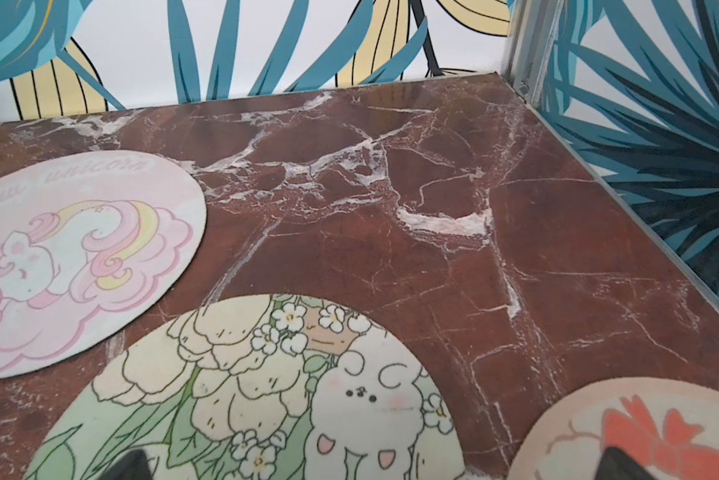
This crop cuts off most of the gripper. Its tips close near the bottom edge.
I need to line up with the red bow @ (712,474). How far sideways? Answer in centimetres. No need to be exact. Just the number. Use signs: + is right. +15
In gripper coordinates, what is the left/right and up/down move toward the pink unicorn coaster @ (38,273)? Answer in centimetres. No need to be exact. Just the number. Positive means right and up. (-20, -6)
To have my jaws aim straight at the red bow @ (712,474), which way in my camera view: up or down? down
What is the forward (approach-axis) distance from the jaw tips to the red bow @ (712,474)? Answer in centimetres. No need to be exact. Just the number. 6
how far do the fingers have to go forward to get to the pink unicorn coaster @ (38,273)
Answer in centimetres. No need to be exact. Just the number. 16
